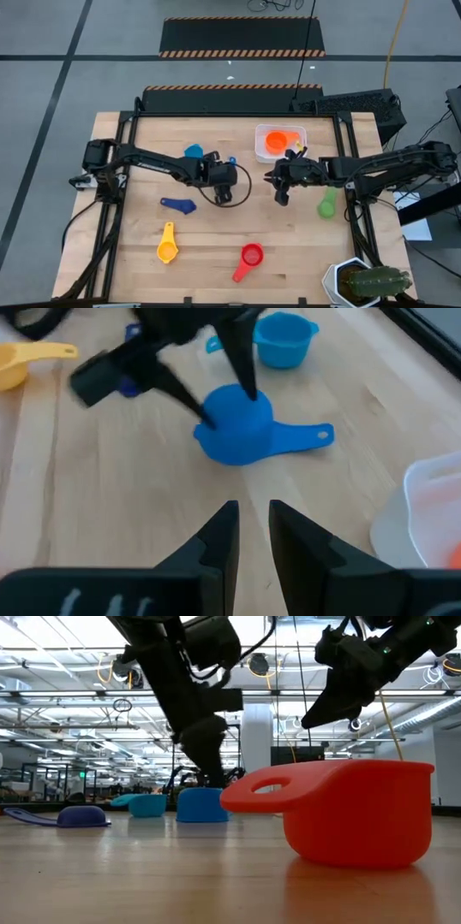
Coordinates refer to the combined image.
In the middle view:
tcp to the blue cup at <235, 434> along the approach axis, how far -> The blue cup at <235, 434> is 14.3 cm ahead.
